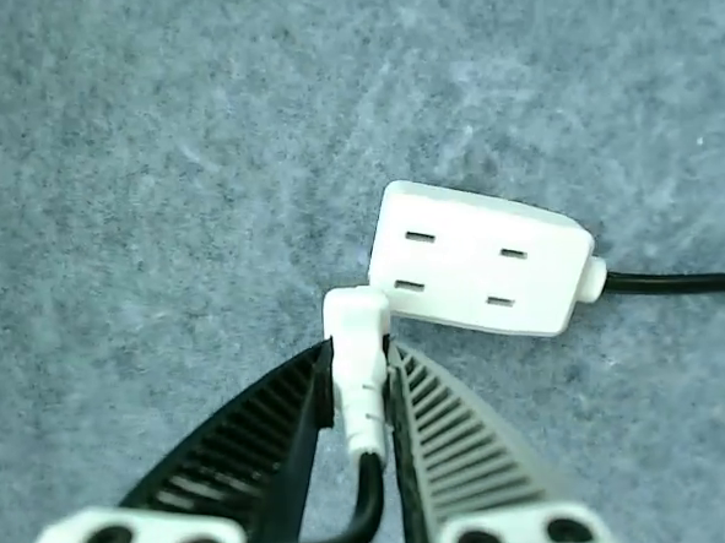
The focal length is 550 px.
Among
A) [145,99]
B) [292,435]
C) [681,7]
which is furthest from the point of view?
[145,99]

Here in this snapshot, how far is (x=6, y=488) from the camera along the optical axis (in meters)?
0.196

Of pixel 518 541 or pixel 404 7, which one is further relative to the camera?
pixel 404 7

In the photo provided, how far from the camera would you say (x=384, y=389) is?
12.1 cm

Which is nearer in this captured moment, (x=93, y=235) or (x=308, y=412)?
(x=308, y=412)

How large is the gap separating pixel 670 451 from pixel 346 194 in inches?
4.63

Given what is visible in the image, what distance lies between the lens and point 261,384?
11.3 centimetres

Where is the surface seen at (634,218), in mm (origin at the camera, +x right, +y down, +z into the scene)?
(68, -13, 138)

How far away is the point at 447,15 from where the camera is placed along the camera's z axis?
0.425 feet

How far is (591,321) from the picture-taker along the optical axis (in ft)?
0.486

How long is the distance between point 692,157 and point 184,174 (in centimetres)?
12.8

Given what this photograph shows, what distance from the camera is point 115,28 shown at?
0.141 m

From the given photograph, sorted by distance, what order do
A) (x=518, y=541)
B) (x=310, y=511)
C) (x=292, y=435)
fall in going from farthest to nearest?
(x=310, y=511), (x=292, y=435), (x=518, y=541)

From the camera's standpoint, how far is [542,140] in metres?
0.135

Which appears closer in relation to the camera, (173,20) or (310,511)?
(173,20)

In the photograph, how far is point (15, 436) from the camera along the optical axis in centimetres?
18.8

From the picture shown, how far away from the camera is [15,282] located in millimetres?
169

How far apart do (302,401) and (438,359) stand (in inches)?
2.23

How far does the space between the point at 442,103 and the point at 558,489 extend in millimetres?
91

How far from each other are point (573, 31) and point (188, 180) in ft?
0.337

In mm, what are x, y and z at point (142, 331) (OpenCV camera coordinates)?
(-66, 18, 168)

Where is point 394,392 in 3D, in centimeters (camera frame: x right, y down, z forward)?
(0.7, 2.5, 11.4)

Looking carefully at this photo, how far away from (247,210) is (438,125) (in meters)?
0.056
